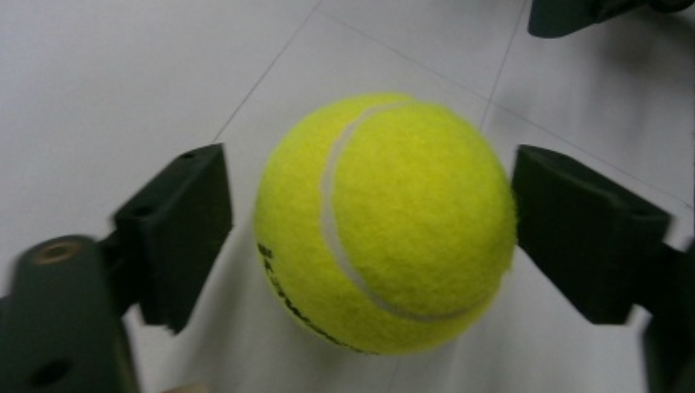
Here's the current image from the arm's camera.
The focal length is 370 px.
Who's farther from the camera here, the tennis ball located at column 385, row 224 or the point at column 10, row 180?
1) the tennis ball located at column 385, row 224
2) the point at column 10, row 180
2
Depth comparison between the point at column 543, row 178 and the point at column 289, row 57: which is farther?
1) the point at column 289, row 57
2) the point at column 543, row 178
1
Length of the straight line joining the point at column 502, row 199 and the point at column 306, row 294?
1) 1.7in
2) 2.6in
1
